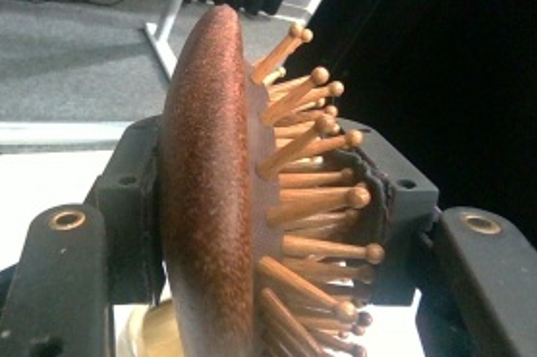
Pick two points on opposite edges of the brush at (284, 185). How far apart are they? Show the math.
True size: about 4.1 cm
Endpoints: (162, 189), (366, 184)
Size in the image = sqrt((366 - 162)^2 + (189 - 184)^2) = 204 px
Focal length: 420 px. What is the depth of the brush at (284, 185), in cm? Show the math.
Depth = focal length * true size / size in the image = 420 * 4.1 / 204 = 8.4 cm
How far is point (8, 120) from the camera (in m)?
1.21
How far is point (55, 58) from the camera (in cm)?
148.7
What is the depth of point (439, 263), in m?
0.07
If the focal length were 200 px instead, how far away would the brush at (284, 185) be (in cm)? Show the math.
Depth = focal length * true size / size in the image = 200 * 4.1 / 204 = 4.0 cm
